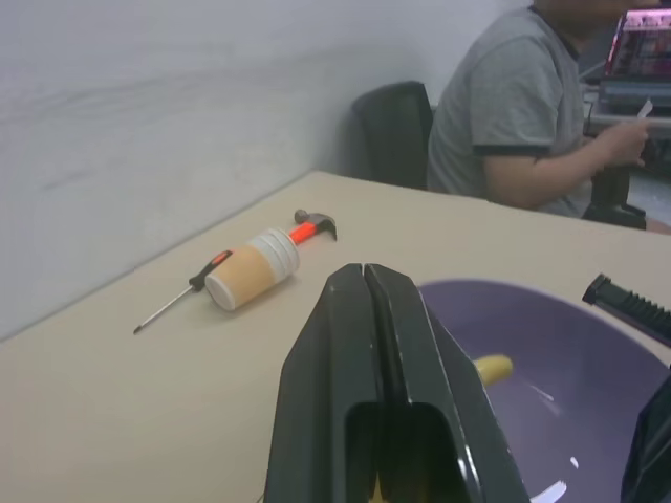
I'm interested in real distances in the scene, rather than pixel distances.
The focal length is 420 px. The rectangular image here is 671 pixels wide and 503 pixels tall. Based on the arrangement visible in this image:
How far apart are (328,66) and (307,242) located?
1.351 ft

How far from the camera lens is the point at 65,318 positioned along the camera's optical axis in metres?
0.496

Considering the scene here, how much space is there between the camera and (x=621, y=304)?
16.9 centimetres

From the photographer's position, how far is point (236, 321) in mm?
461

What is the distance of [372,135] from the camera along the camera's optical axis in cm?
91.5

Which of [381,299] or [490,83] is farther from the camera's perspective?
[490,83]

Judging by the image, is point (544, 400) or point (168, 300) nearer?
point (544, 400)

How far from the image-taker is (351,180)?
2.733 feet

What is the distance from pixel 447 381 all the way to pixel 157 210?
59.4cm

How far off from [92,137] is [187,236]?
0.624ft

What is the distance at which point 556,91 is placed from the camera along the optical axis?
788mm

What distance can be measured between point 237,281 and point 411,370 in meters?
0.426

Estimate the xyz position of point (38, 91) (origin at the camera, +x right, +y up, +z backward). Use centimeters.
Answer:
(-32.3, 17.6, -44.5)

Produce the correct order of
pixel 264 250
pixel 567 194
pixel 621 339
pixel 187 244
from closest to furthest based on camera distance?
pixel 621 339 → pixel 264 250 → pixel 187 244 → pixel 567 194

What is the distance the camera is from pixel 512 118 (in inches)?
30.52

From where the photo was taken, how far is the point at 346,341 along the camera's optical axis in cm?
6.5

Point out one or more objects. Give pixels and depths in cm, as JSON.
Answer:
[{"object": "grey shirt", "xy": [523, 116], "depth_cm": 77.1}]

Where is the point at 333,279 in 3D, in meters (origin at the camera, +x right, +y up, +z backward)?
(0.000, -0.005, -0.084)
